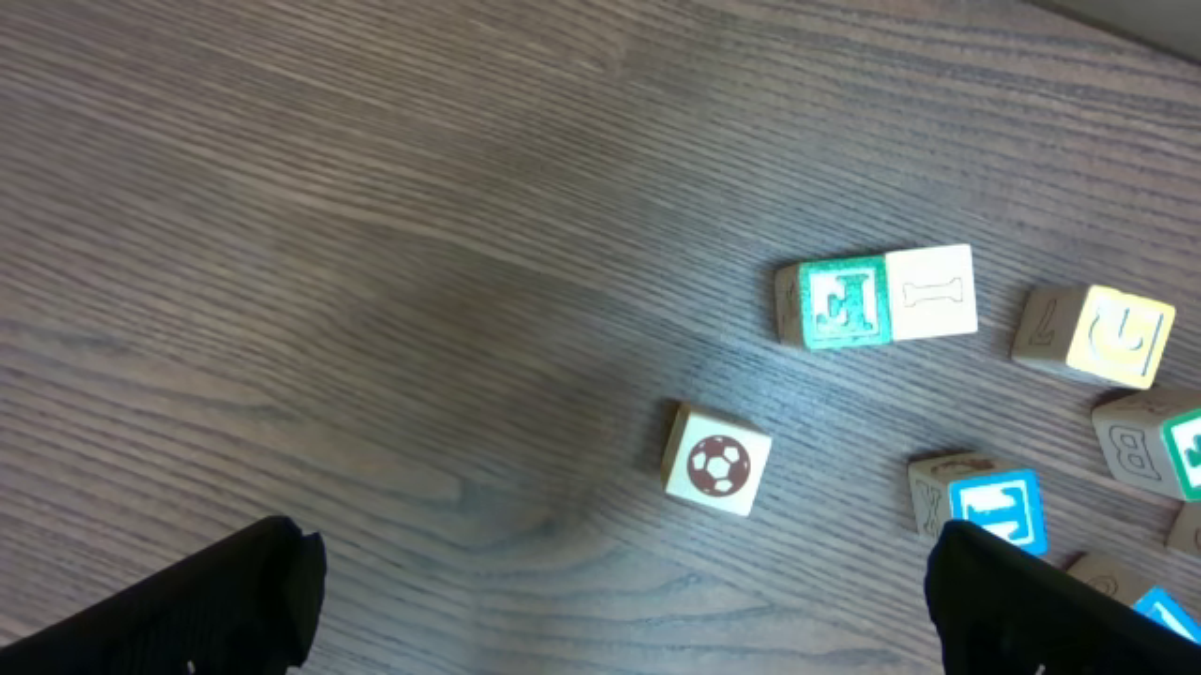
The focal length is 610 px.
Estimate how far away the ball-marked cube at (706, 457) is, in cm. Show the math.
Physical span: about 3.3 cm
Edge pixels: (668, 446), (762, 473)
Span in the image = sqrt((762 - 668)^2 + (473 - 446)^2) = 98 px
Distance from the camera = focal length * physical span / span in the image = 610 * 3.3 / 98 = 20.5 cm
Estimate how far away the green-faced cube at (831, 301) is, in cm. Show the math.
Physical span: about 3.0 cm
Edge pixels: (829, 262), (835, 348)
Span in the image = sqrt((835 - 829)^2 + (348 - 262)^2) = 86 px
Distance from the camera = focal length * physical span / span in the image = 610 * 3.0 / 86 = 21.3 cm
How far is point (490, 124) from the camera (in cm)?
24.1
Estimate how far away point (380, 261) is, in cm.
24.3
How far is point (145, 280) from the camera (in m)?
0.24
